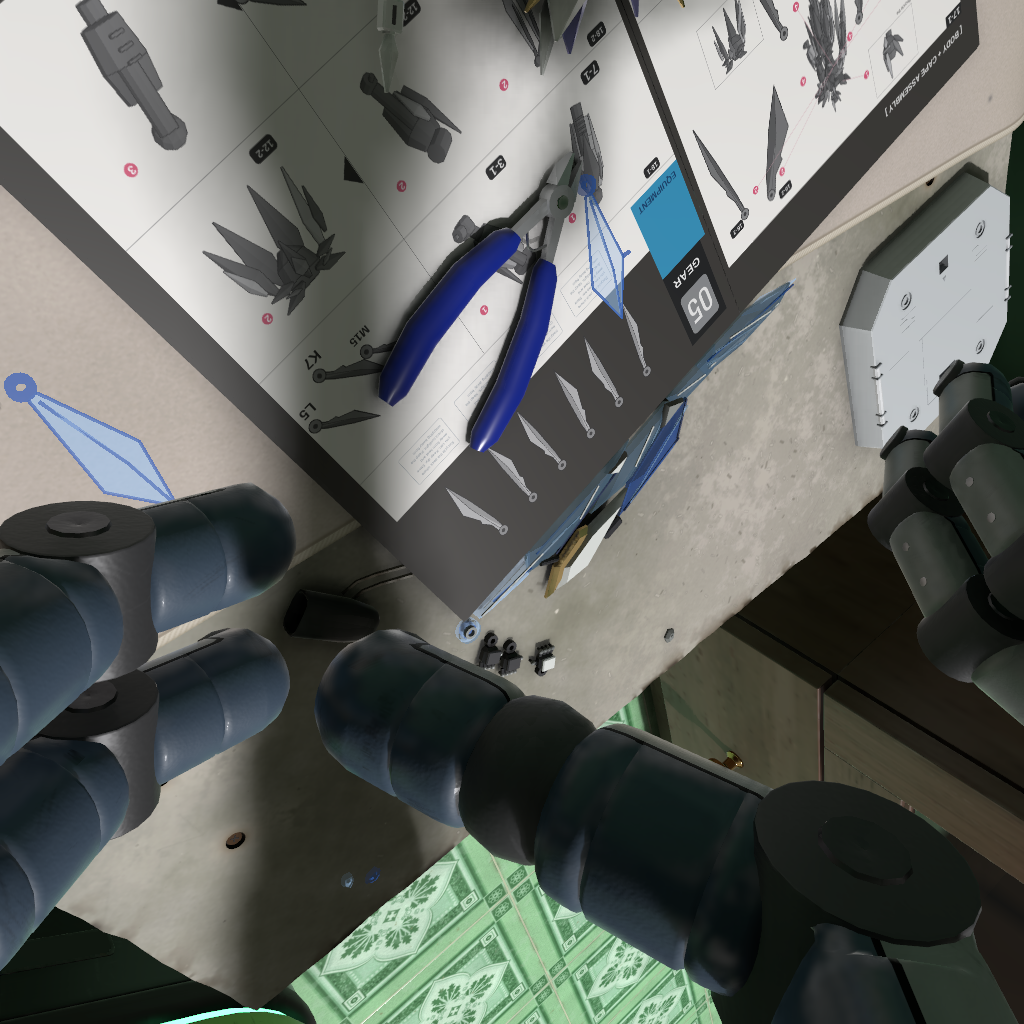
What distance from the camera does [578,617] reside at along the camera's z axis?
42.6cm

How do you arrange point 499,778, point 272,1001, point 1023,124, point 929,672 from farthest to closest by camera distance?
point 1023,124 > point 929,672 > point 272,1001 > point 499,778

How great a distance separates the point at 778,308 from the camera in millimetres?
424

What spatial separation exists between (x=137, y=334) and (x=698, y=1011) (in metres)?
1.71

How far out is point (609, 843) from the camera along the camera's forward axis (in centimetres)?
8.3

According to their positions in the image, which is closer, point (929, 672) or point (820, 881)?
point (820, 881)

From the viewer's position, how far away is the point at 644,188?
335 mm

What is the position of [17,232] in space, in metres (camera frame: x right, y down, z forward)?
(-0.126, -0.071, 0.220)

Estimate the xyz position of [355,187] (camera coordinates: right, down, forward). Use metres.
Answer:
(-0.048, -0.100, 0.265)

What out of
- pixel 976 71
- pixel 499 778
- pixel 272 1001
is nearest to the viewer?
pixel 499 778

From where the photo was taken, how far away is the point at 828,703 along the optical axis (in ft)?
2.16

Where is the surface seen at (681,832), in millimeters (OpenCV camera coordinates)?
(16, 30, 81)

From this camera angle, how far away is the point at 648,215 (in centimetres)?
34.2

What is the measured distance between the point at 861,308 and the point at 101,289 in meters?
0.37

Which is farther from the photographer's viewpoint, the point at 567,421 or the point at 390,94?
the point at 567,421

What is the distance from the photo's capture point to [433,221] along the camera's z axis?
0.938ft

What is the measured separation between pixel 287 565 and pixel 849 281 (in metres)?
0.41

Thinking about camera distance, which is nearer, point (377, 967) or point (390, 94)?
point (390, 94)

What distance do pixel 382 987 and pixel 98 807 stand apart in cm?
99.3

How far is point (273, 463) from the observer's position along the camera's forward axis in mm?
290

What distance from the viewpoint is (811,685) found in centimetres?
66.5

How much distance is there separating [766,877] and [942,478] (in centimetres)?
14.8

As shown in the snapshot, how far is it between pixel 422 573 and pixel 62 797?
0.25 metres
